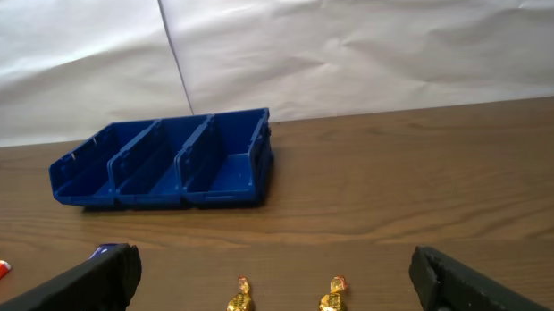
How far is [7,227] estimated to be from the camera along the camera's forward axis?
0.436m

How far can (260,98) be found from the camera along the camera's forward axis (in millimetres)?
594

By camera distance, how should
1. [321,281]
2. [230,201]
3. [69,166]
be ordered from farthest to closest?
[69,166]
[230,201]
[321,281]

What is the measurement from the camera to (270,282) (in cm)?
28.6

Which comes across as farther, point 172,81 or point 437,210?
point 172,81

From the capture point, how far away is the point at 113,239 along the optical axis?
377 millimetres

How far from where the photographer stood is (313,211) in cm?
36.8

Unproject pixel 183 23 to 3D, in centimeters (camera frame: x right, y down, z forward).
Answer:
(-17.1, -24.2, 53.7)

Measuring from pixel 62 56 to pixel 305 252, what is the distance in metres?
0.634

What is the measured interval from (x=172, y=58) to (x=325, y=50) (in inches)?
11.63

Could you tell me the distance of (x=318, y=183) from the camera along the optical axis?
0.418 m

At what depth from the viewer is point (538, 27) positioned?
49.1 cm

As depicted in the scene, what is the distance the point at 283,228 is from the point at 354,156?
185 mm

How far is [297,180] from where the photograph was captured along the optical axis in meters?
0.435

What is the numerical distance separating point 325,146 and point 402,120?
16.9 centimetres

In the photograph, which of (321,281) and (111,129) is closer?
(321,281)

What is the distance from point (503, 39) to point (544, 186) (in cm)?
29.6

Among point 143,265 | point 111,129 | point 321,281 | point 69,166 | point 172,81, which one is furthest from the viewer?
point 172,81

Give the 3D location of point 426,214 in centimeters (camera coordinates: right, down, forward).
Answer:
(17.3, 6.8, 33.5)

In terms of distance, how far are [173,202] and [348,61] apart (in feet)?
1.283

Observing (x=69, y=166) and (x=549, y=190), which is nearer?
(x=549, y=190)

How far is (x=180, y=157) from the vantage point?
1.226 ft

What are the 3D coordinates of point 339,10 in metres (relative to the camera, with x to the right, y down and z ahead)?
(0.107, -0.249, 0.502)
